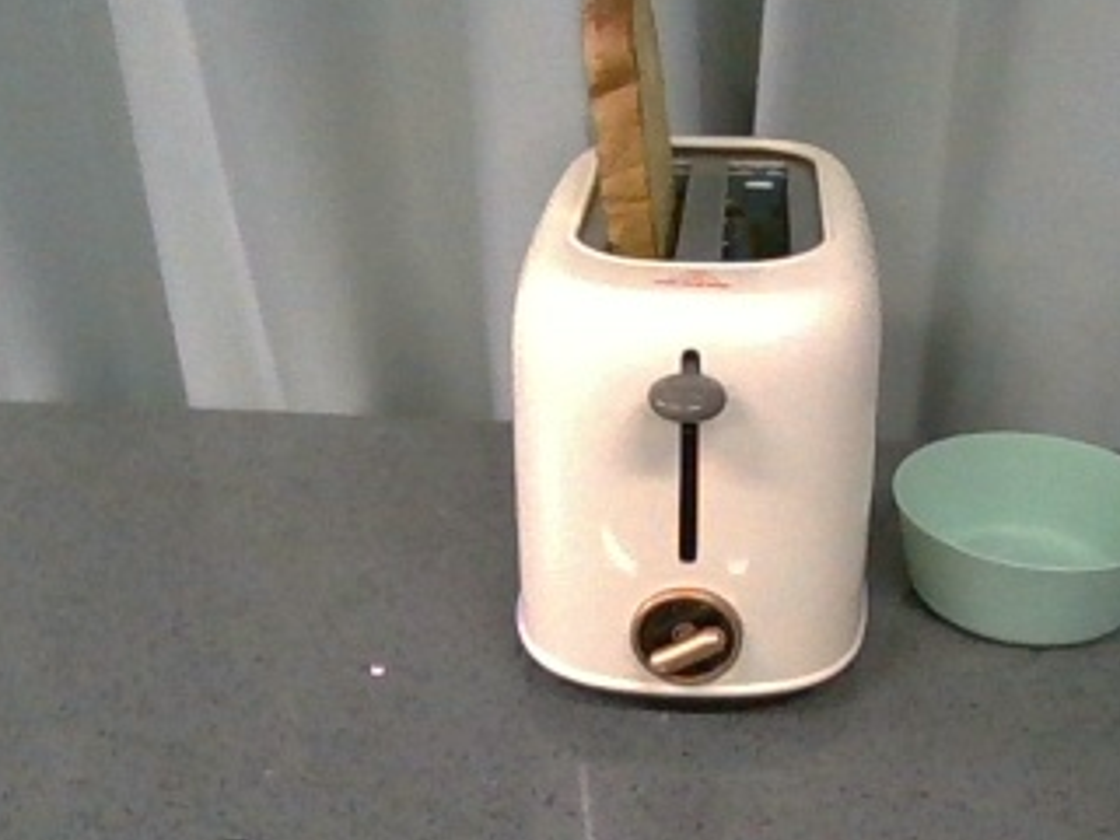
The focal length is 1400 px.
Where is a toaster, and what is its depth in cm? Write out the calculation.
Location: (698, 393)
Edge pixels: (516, 418), (873, 418)
Size in the image = 873 - 516 = 357 px
True size ~ 12.2 cm
Distance from the camera = focal length * true size / size in the image = 1400 * 12.2 / 357 = 47.8 cm
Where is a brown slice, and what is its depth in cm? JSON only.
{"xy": [617, 19], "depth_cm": 48.6}
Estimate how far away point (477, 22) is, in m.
0.640
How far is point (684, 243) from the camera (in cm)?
51.7
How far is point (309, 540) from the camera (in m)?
0.649
